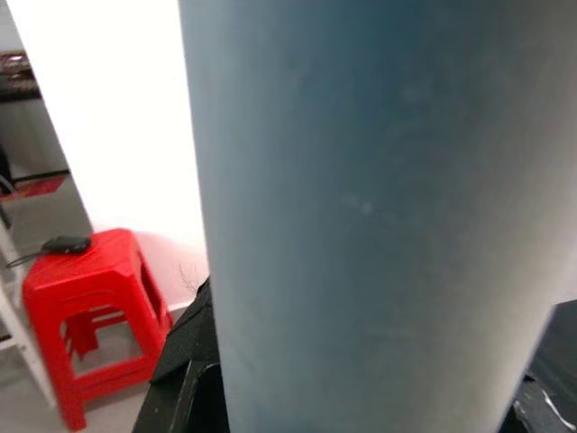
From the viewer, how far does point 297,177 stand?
0.044m

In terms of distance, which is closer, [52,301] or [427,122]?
[427,122]

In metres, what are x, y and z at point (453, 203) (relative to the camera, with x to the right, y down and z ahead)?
(0.019, -0.001, 0.043)

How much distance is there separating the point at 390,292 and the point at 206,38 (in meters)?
0.040

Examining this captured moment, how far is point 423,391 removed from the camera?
0.181ft

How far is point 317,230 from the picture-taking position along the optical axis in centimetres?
4.6

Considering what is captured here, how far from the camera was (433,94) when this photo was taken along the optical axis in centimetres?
3.9

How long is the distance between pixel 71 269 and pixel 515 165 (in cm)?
104.1

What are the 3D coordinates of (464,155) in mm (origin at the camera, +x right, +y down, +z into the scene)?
(20, -7, 41)

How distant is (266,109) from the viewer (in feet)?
0.140

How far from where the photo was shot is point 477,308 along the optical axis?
4.9cm

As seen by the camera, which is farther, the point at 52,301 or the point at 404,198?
the point at 52,301

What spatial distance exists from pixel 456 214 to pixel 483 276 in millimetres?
10

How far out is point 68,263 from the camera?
92.3 centimetres

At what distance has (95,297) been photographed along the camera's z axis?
90.4cm
